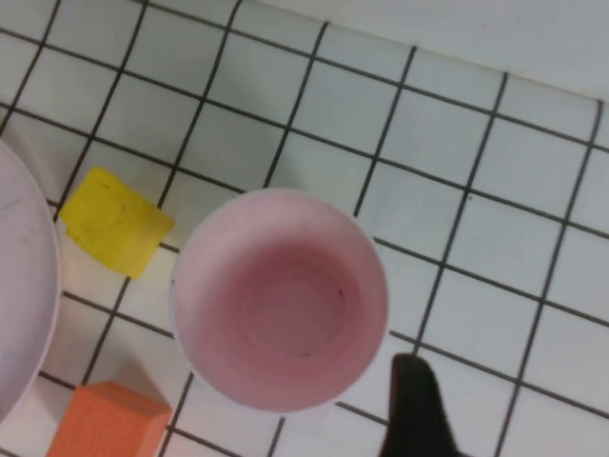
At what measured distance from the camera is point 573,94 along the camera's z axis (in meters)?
0.33

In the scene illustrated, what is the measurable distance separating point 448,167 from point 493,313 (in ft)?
0.28

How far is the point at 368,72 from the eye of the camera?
1.118 feet

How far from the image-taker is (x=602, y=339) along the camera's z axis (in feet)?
1.02

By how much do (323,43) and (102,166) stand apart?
15.0cm

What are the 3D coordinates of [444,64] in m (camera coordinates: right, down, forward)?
(0.086, -0.100, 0.338)

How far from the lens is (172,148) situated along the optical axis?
1.118 feet

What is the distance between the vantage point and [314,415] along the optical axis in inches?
12.30

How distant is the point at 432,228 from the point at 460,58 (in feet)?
0.33

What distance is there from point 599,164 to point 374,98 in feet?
0.43

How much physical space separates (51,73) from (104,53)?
0.03 meters

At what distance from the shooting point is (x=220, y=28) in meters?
0.35

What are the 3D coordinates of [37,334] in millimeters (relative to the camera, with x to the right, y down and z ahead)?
(-140, 54, 313)

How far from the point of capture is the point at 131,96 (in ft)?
1.13

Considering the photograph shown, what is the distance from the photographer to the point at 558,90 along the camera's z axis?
0.33 metres

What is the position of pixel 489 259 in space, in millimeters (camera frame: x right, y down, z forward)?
(107, 14, 321)

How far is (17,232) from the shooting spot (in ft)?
1.08

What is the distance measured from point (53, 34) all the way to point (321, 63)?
0.541ft
